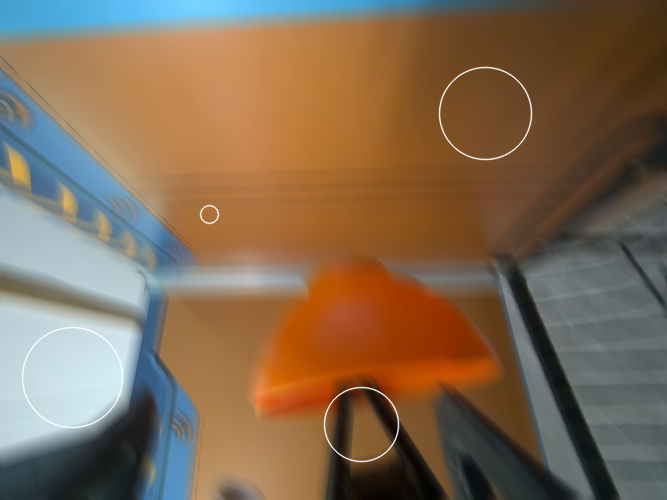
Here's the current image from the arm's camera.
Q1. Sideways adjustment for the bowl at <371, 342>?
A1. 30 mm to the right

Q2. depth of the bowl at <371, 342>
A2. 103 mm

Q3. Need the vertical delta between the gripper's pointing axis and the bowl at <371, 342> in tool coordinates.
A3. 10 mm up

